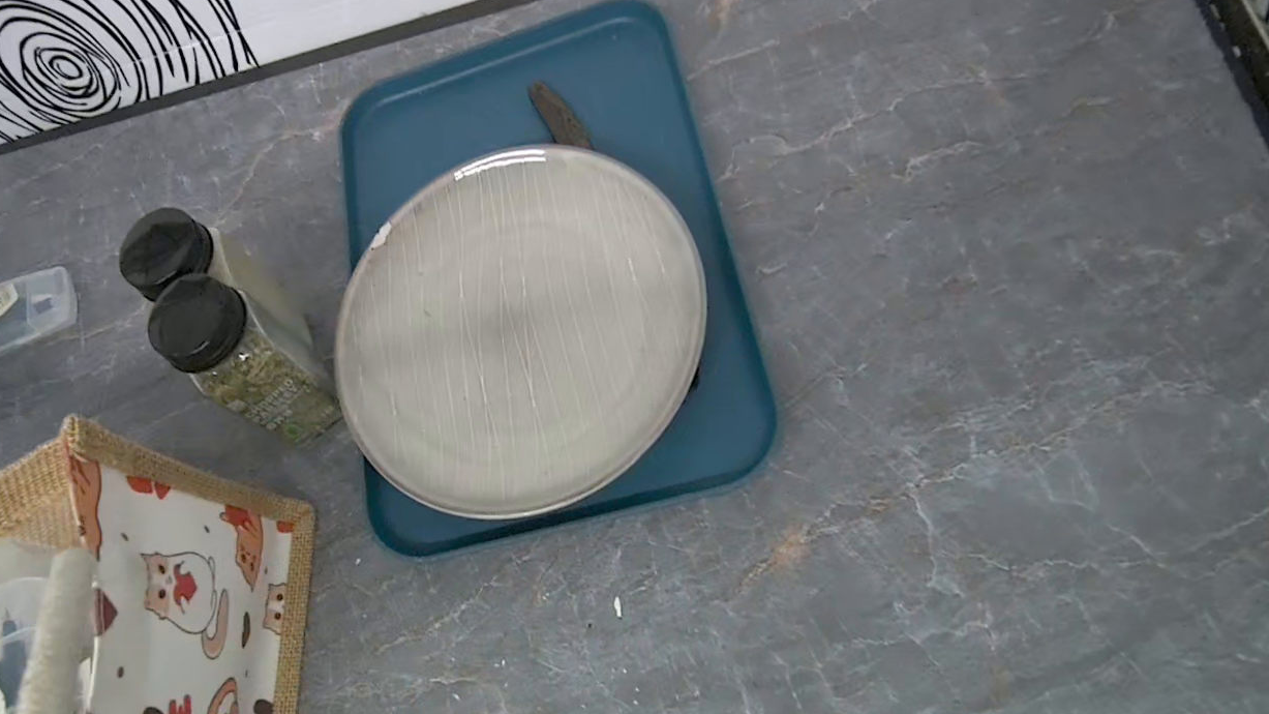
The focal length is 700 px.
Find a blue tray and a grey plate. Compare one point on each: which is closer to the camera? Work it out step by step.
Blue tray: at (453, 111), depth ≈ 45.1 cm
Grey plate: at (522, 309), depth ≈ 38.7 cm
Comparison: 38.7 < 45.1
Answer: grey plate
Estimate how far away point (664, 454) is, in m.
0.353
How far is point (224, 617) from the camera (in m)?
0.312
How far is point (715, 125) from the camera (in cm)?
40.8
